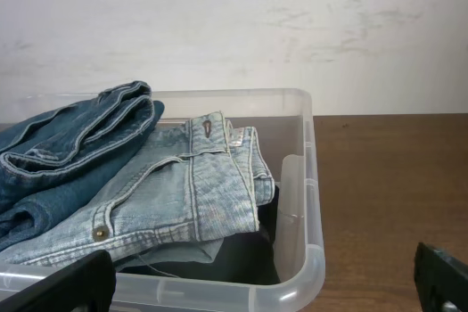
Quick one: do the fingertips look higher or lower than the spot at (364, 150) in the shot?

Lower.

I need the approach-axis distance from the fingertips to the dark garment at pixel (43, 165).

10.3 cm.

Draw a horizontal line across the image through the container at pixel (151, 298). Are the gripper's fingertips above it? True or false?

True.

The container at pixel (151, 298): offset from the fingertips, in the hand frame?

Left by 4.5 cm; down by 3.9 cm; forward by 1.9 cm.

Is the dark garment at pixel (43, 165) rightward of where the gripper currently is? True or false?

False.

